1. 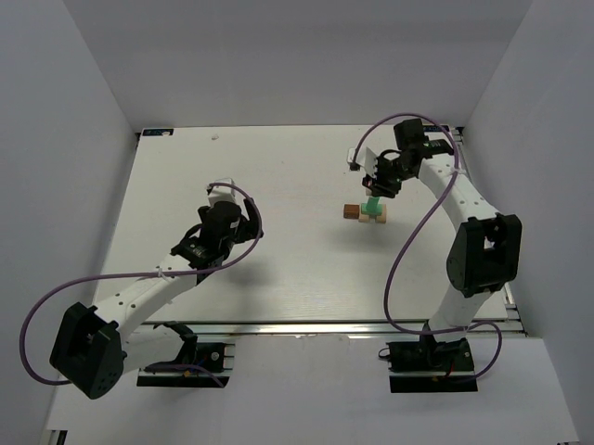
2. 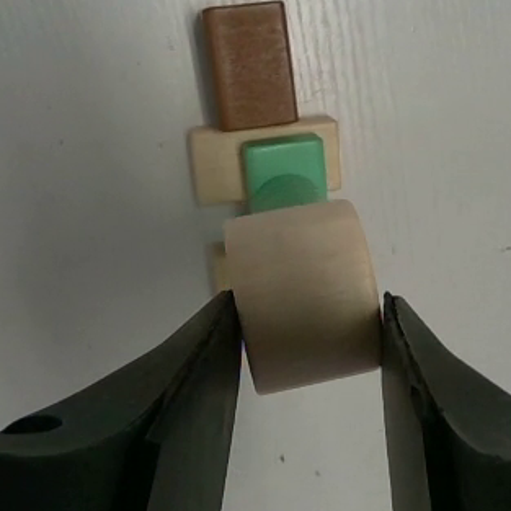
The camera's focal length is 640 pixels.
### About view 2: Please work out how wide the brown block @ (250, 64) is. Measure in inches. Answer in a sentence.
The width of the brown block @ (250, 64) is 1.2 inches.

